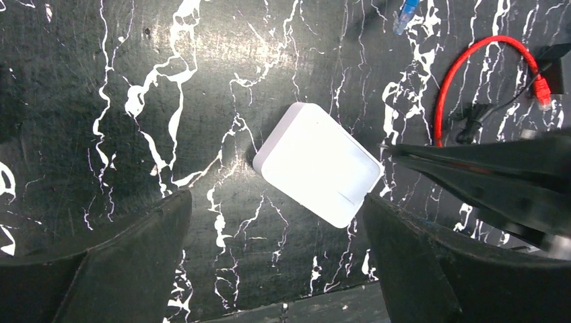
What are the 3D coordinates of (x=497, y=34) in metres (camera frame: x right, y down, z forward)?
(0.235, -0.140, 0.311)

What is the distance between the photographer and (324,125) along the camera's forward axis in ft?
0.743

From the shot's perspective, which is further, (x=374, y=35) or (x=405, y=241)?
(x=374, y=35)

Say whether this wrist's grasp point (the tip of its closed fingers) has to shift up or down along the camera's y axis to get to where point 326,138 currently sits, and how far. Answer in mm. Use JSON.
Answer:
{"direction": "up", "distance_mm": 38}

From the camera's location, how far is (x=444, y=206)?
345mm

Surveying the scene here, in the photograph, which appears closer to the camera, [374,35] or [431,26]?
[374,35]

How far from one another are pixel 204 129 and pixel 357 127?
0.451 ft

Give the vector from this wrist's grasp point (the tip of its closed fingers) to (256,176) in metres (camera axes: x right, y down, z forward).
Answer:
(-0.017, -0.008, 0.090)

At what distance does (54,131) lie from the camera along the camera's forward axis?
0.177m

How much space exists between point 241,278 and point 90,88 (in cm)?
18.7

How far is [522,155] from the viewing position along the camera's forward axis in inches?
6.58

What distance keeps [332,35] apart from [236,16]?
0.265ft

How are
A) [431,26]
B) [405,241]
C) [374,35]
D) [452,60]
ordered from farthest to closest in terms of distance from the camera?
[452,60] → [431,26] → [374,35] → [405,241]

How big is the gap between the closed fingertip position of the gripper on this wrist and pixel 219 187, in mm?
91

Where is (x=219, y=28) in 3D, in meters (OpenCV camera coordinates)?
(-0.042, -0.094, 0.201)

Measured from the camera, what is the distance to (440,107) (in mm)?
298

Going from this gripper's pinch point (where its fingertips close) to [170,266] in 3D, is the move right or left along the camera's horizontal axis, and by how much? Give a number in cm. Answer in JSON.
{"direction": "left", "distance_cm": 4.4}

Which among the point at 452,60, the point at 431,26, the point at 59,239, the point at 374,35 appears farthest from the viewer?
the point at 452,60

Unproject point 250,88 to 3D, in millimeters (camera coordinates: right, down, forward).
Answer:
(-23, -57, 219)

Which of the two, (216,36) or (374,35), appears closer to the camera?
(216,36)

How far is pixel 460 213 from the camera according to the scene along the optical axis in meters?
0.362

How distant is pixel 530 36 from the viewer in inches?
13.10

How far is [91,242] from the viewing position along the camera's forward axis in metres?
0.082

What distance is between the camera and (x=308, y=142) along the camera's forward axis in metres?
0.224

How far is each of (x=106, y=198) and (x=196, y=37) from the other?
0.415 feet

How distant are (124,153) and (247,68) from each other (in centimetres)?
10.5

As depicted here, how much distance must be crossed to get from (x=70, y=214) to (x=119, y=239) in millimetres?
142
